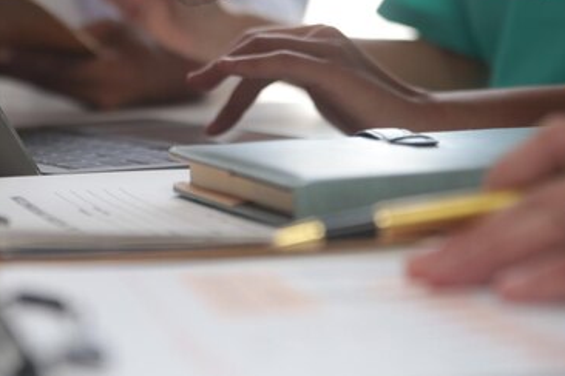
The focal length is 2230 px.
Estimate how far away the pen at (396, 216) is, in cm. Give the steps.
Opposite edges: (272, 236), (518, 200)
Actual size parallel to the image plane ≈ 8.8 cm
Apparent size = √((518 − 272)² + (236 − 200)²) = 249 px
Depth = focal length × actual size / apparent size = 2230 × 8.8 / 249 = 78.8 cm
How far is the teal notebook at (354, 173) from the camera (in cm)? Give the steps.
Opposite edges: (170, 153), (530, 135)
Actual size parallel to the image plane ≈ 14.0 cm
Apparent size = √((530 − 170)² + (153 − 135)²) = 360 px
Depth = focal length × actual size / apparent size = 2230 × 14.0 / 360 = 86.7 cm
